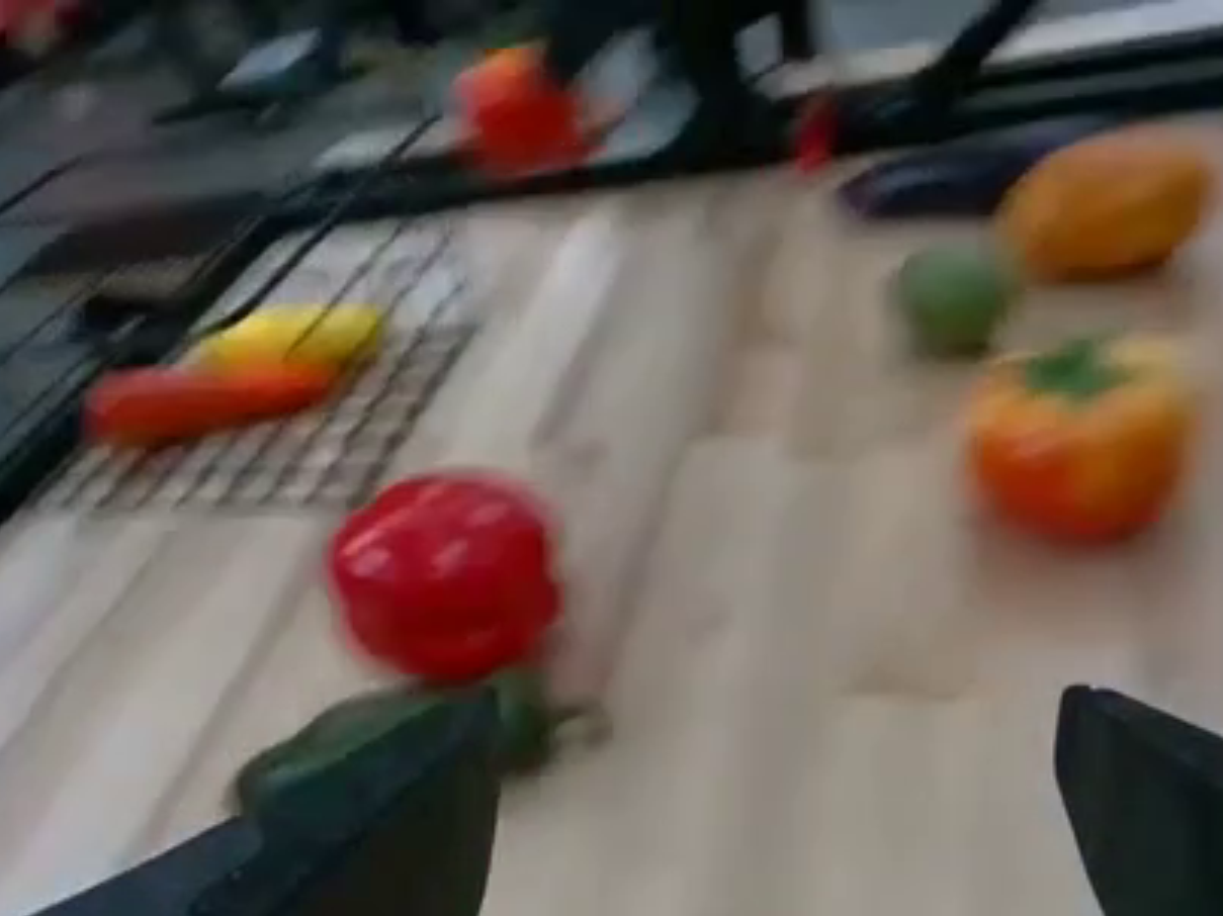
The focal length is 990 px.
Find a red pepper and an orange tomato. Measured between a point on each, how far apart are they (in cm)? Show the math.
Red pepper: pixel (438, 550), depth ≈ 34.4 cm
Orange tomato: pixel (1081, 423), depth ≈ 32.5 cm
Difference across the image ≈ 22.2 cm
Depth difference = 34.4 - 32.5 = 1.9 cm
Total distance = √(difference across the image² + depth difference²) = √(22.2² + 1.9²) = 22.3 cm
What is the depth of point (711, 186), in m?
0.65
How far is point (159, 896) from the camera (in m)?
0.06
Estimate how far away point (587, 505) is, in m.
0.45
